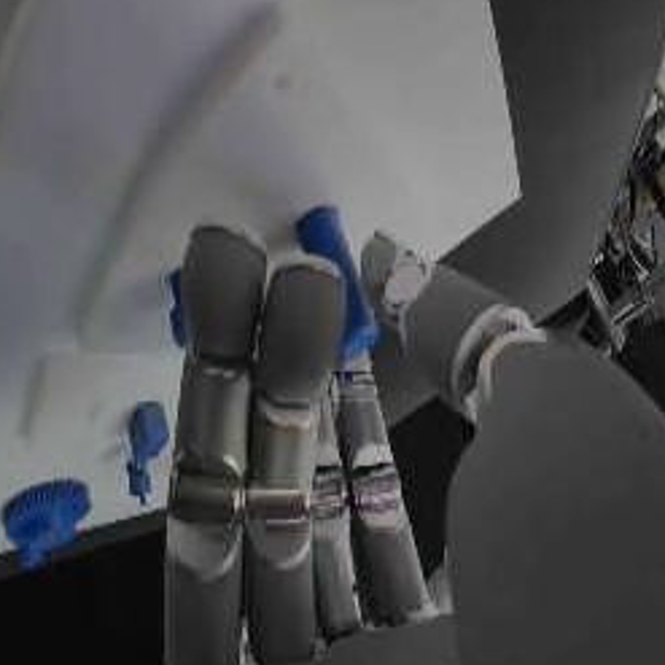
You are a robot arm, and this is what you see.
> distance from camera to the spot at (141, 456) in m? Number only.
0.167
> distance from camera to the spot at (389, 354) in m? Number only.
0.318
> distance from camera to the spot at (165, 249) in m? Number only.
0.112
> distance from camera to the spot at (494, 149) in m? Number only.
0.148
> distance from camera to the spot at (340, 71) in m? Number only.
0.096
> distance from camera to the spot at (437, 138) in m? Number only.
0.131
